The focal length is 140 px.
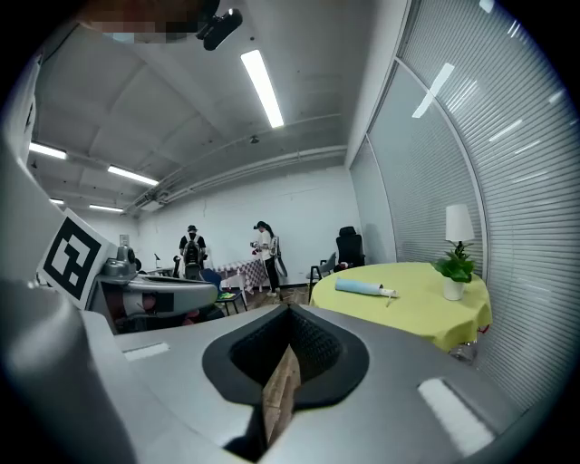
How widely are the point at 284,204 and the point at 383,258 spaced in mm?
2238

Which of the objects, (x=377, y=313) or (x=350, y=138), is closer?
(x=377, y=313)

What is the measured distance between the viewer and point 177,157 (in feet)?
9.091

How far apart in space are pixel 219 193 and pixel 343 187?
3120 millimetres

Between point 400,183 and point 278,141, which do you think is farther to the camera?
point 278,141

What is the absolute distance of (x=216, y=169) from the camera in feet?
10.686

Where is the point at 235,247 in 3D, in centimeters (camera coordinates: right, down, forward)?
(-135.5, 36.4, 325.0)

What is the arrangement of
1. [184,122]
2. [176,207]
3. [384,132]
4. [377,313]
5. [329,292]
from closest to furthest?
[377,313]
[329,292]
[384,132]
[184,122]
[176,207]

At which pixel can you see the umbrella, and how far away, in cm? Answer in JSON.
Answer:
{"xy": [362, 286], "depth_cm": 60.7}

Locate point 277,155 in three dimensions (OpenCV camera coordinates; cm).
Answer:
(-28.0, -180.7, 292.0)

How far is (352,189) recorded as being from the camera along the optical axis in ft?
8.646

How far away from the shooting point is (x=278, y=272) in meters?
2.968

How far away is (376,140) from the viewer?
1325 millimetres

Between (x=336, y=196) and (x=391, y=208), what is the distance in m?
1.522

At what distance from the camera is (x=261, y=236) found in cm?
275.1

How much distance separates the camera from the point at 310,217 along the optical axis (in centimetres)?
293.9

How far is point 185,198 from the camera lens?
3.621 meters

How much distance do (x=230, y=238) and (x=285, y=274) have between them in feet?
5.572
